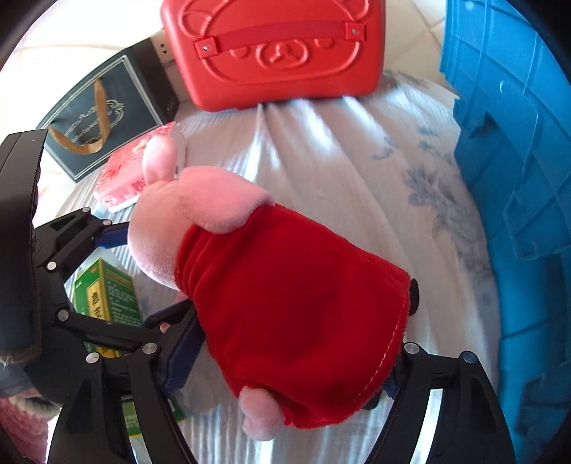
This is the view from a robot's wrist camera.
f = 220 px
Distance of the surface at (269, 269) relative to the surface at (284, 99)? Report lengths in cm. 29.1 centimeters.
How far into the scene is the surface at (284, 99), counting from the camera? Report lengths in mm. 273 millimeters.
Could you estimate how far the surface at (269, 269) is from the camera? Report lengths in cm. 8.2 centimeters.
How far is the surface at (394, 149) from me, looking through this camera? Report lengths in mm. 219 millimeters.
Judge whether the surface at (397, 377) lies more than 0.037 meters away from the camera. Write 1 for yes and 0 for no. 1
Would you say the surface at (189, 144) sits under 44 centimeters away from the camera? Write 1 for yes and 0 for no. 1
